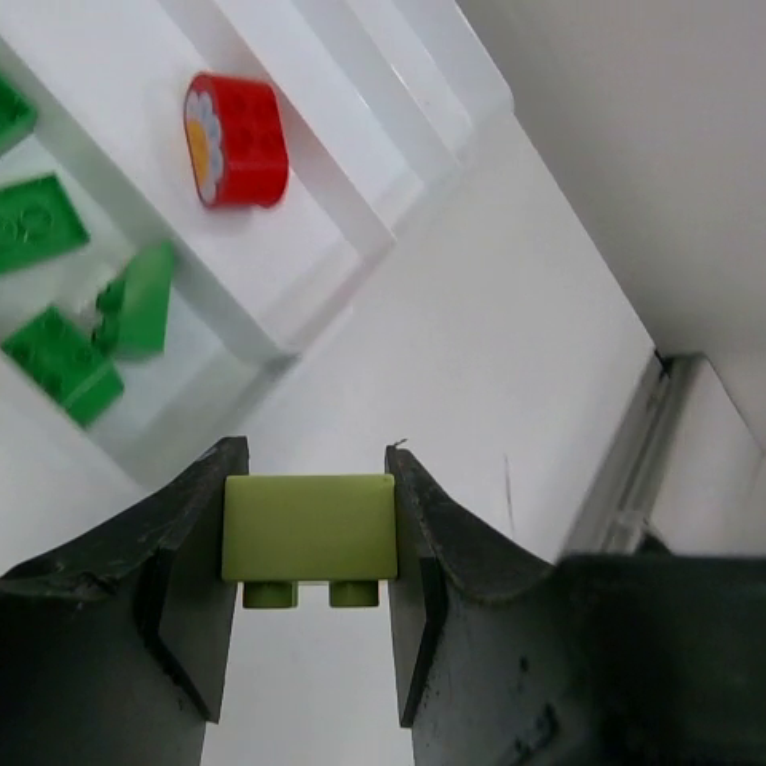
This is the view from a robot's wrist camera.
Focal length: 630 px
- Would the red lego seen at (241, 142) go between two walls 11 centimetres apart? Yes or no?
- yes
- The yellow-green lego seen at (310, 535) is how far from the camera? Answer in a sentence.
- The camera is separated from the yellow-green lego seen at (310, 535) by 11.4 centimetres.
- Can you tell how far the red lego seen at (241, 142) is from the camera? Answer in a sentence.
- Measured from the camera, the red lego seen at (241, 142) is 28.8 centimetres away.
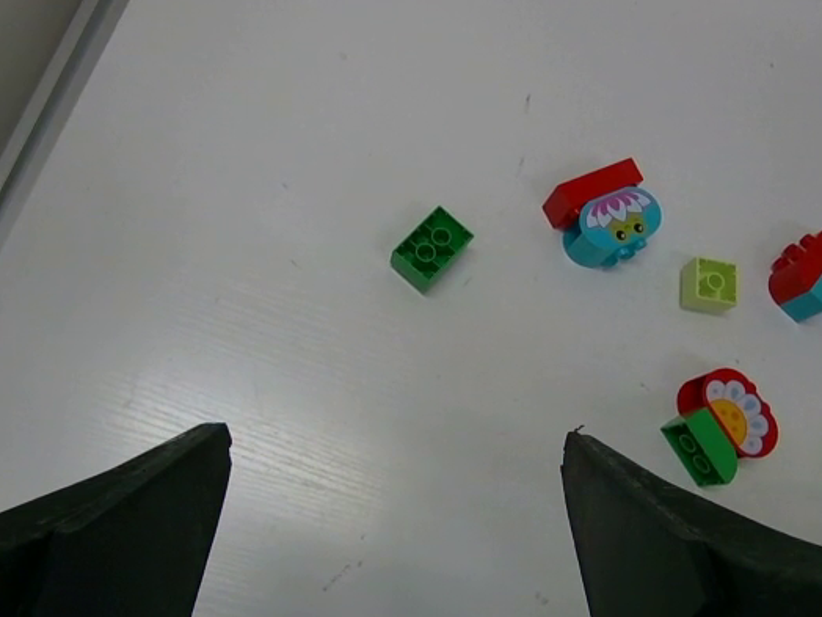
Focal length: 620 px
- Would the small green brick go between two walls 5 centimetres apart? Yes or no?
- yes
- The small green brick is how far from the camera? Answer in a sentence.
- The camera is separated from the small green brick by 39.6 centimetres.
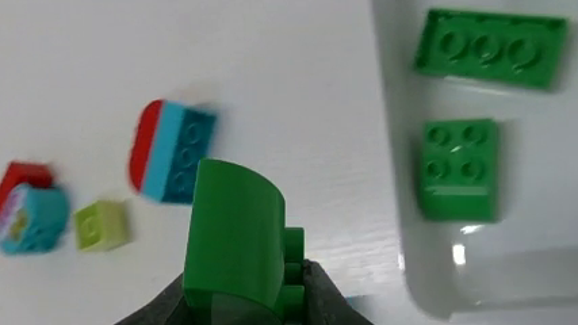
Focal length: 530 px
- The white tray is how far from the camera? Answer in a sentence.
- The camera is separated from the white tray by 24.6 centimetres.
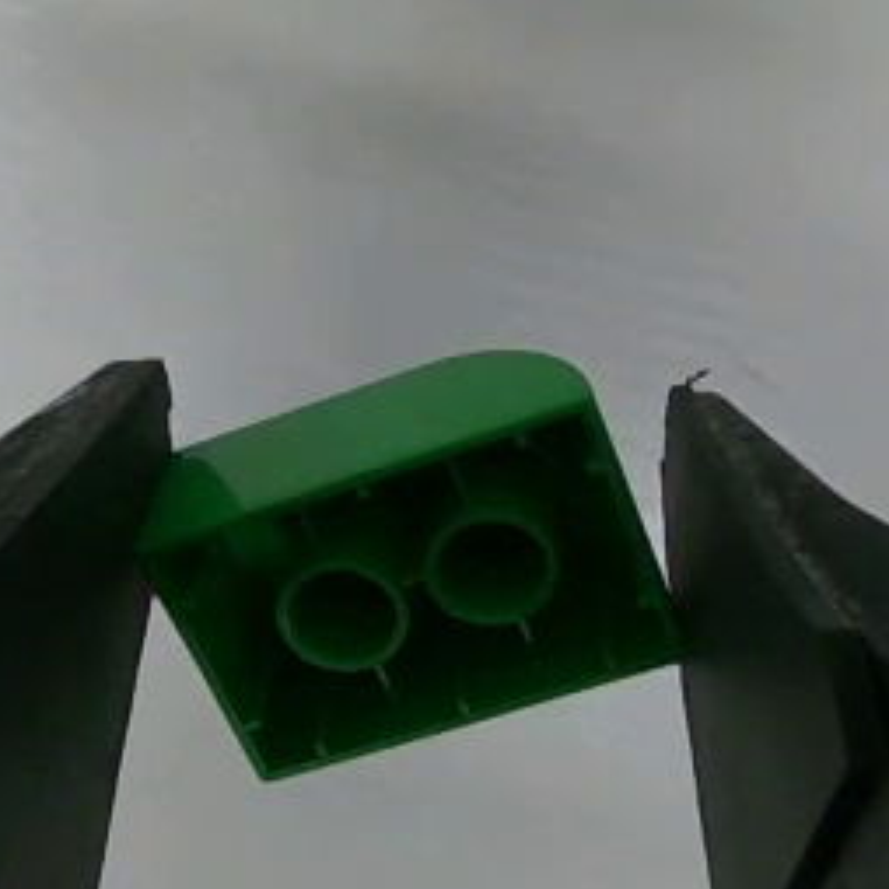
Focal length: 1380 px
- The dark green lego is how far from the camera? Answer in a sentence.
- The camera is separated from the dark green lego by 12.9 centimetres.
